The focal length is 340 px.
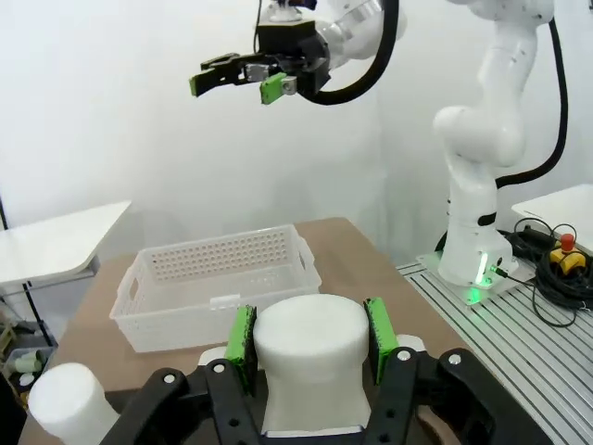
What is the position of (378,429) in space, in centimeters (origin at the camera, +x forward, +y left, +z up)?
(7.4, -2.1, -5.2)

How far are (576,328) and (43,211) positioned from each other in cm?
190.2

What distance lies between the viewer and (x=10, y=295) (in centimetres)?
145.5

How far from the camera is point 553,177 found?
1.241 metres

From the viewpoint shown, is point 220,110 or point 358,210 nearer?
point 220,110

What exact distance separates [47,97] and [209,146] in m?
0.758

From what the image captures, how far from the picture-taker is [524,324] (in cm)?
56.8

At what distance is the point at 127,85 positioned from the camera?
1.129m

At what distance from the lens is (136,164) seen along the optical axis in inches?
49.42

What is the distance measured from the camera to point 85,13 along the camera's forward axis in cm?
95.9

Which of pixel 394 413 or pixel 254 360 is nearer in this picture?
pixel 394 413

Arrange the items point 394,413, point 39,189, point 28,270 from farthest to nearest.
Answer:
point 39,189
point 28,270
point 394,413

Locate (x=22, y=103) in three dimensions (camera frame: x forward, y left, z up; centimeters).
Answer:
(102.9, 117.7, 53.0)

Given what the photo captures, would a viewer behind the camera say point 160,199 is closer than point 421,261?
No

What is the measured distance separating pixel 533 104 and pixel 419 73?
1.856ft

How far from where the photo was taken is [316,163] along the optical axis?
4.803ft

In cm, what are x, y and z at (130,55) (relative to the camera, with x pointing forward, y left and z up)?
(108.7, 65.1, 67.1)

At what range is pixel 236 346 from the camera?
0.386 ft

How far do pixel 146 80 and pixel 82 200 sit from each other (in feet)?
1.907

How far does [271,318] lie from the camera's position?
0.449ft

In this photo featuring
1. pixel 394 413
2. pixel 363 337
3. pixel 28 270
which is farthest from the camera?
pixel 28 270

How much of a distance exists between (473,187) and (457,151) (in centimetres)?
8.9

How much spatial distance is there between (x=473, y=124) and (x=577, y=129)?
3.164 ft
